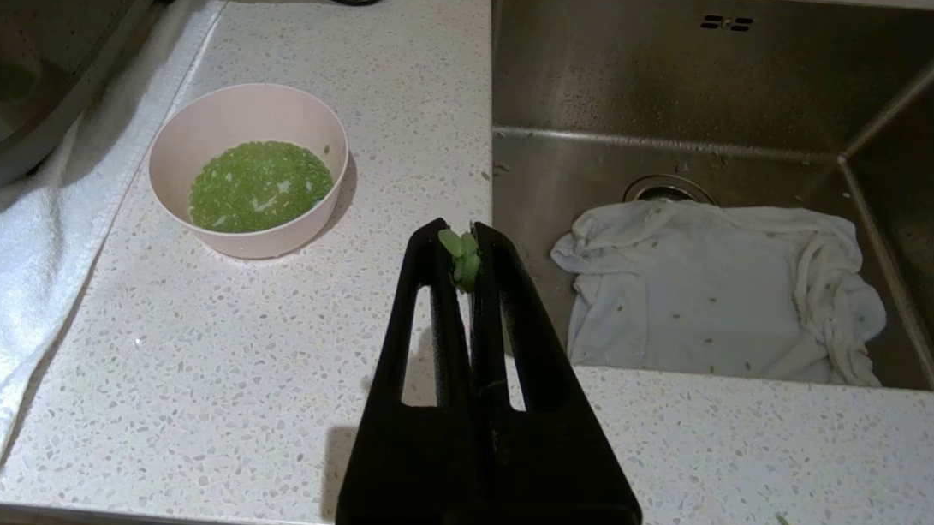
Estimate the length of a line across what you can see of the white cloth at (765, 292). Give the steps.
Physical size ≈ 29.8 cm
Edge pixels: (575, 279), (880, 300)
Apparent size = √((880 − 575)² + (300 − 279)²) = 306 px
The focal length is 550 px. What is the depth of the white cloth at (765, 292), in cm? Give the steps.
Distance from the camera = focal length × physical size ÷ apparent size = 550 × 29.8 ÷ 306 = 53.6 cm
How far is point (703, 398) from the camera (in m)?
0.311
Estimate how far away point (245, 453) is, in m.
0.286
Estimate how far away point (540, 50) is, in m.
0.572
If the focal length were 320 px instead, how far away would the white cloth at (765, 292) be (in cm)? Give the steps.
Distance from the camera = focal length × physical size ÷ apparent size = 320 × 29.8 ÷ 306 = 31.2 cm
